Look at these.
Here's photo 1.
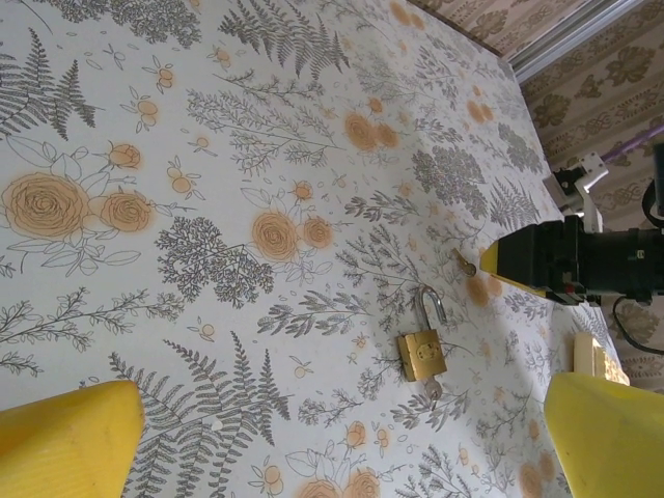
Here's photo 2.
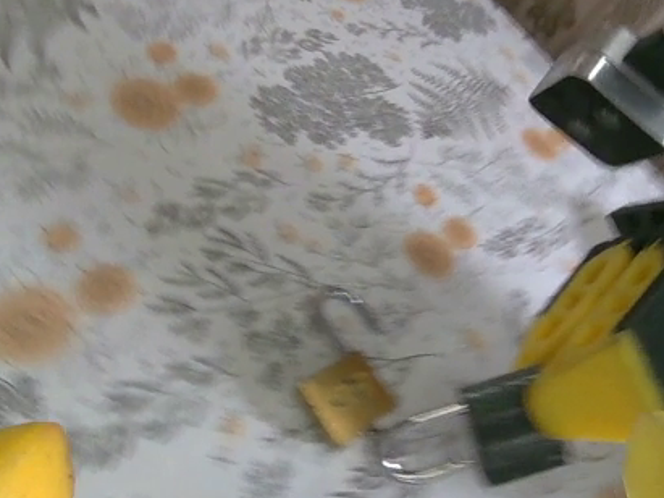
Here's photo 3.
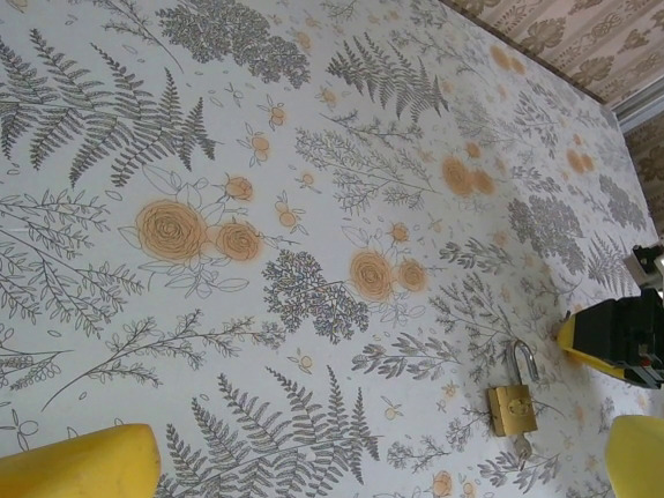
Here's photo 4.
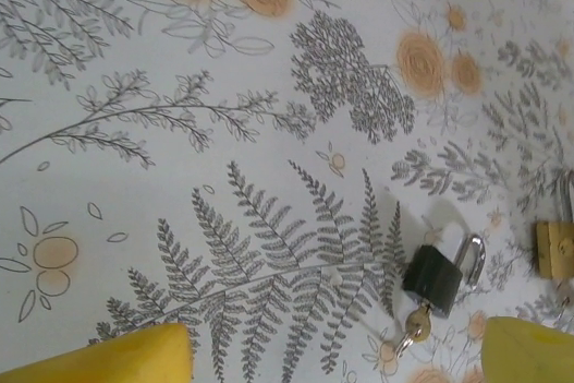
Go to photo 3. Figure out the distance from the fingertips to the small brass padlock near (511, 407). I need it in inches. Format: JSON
{"result_in": 12.0}

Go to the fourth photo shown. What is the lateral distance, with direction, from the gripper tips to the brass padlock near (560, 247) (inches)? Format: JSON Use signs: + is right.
{"right_in": 6.1}

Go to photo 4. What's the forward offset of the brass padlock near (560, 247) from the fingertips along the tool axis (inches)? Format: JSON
{"result_in": 6.8}

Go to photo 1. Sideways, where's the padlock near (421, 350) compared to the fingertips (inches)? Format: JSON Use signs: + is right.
{"right_in": 2.8}

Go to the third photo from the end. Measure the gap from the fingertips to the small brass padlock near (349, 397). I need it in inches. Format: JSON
{"result_in": 9.8}

